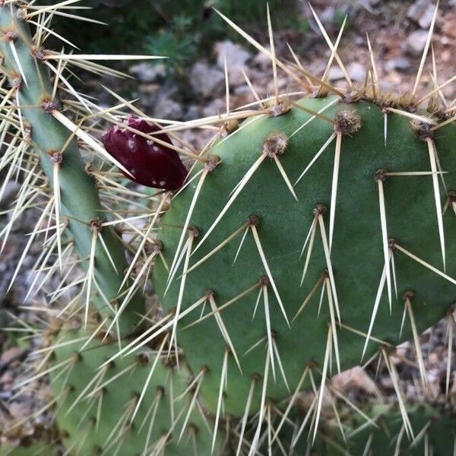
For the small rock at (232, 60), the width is 4.7 centimeters.
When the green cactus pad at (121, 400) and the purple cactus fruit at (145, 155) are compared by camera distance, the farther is the green cactus pad.
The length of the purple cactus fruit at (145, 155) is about 4.1 centimeters.
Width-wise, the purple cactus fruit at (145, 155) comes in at 2.5 centimeters.
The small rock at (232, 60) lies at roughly 102.4 centimeters from the camera.
